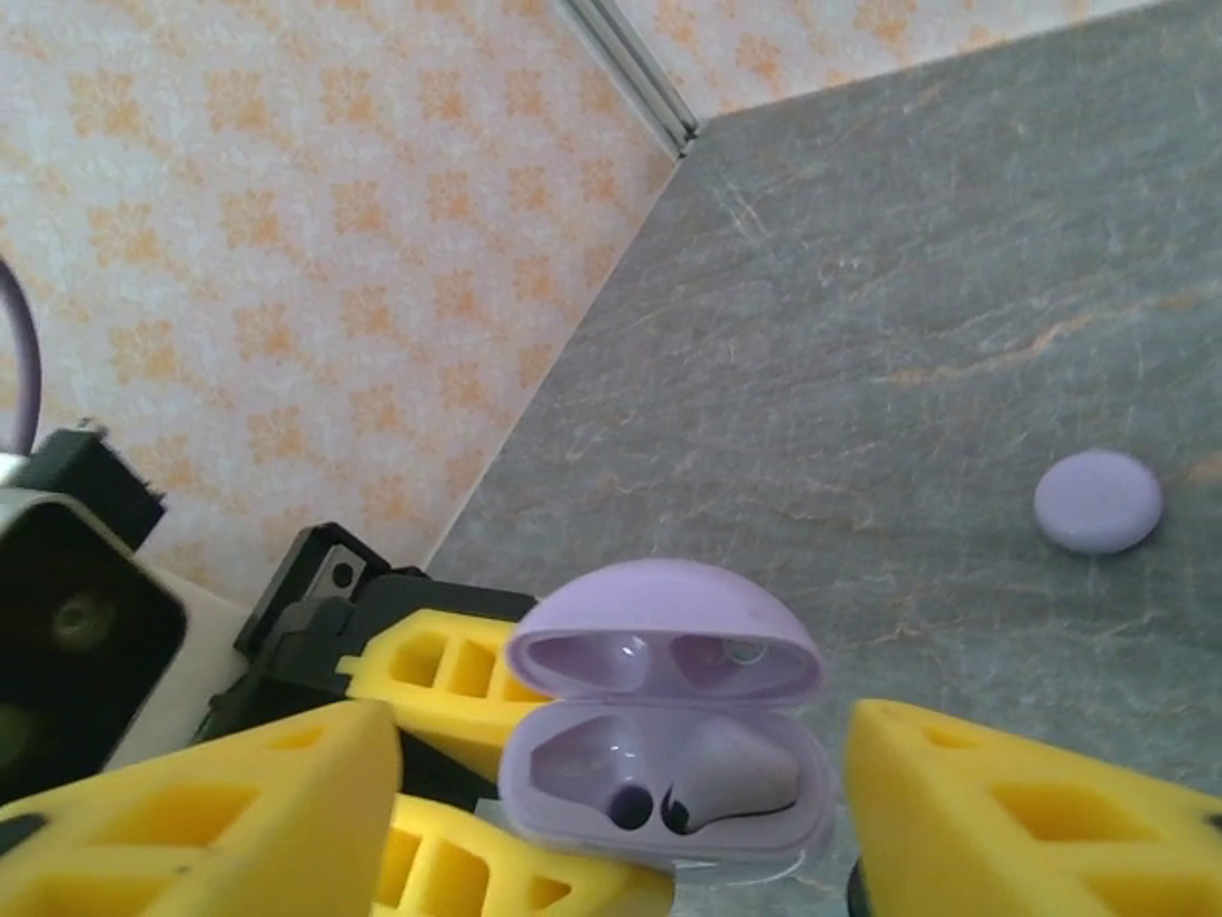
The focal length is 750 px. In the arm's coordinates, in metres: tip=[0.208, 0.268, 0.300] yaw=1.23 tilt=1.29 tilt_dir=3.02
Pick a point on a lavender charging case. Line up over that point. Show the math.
Lavender charging case: pixel (652, 650)
Going straight down, the gripper lands at: (699, 773)
Gap right in the image ~ 0.000 m
Gap up in the image ~ 0.015 m
Image right, in the arm's axes = (cos(yaw), sin(yaw)) = (cos(1.23), sin(1.23)) = (0.334, 0.942)
Image up, in the arm's axes = (-sin(yaw), cos(yaw)) = (-0.942, 0.334)
Move = gap right * image right + gap up * image up = 0.000 * (0.334, 0.942) + 0.015 * (-0.942, 0.334) = (-0.014, 0.005) m
Target = tip + move = (0.208, 0.268) + (-0.014, 0.005) = (0.194, 0.273) m
Distance to move = sqrt((-0.014)**2 + 0.005**2) = 0.015 m
Lined up before the move (within 0.02 m)? 0.015 < 0.02, so yes
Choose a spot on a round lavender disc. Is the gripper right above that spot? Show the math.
Round lavender disc: pixel (1096, 497)
Going straight down, the gripper lands at: (699, 773)
Gap right in the image ~ 0.067 m
Gap up in the image ~ 0.172 m
Image right, in the arm's axes = (cos(yaw), sin(yaw)) = (cos(1.23), sin(1.23)) = (0.334, 0.942)
Image up, in the arm's axes = (-sin(yaw), cos(yaw)) = (-0.942, 0.334)
Move = gap right * image right + gap up * image up = 0.067 * (0.334, 0.942) + 0.172 * (-0.942, 0.334) = (-0.140, 0.121) m
Target = tip + move = (0.208, 0.268) + (-0.140, 0.121) = (0.068, 0.389) m
Distance to move = sqrt((-0.140)**2 + 0.121**2) = 0.185 m
Lined up (within 0.02 m)? 0.185 >= 0.02, so no
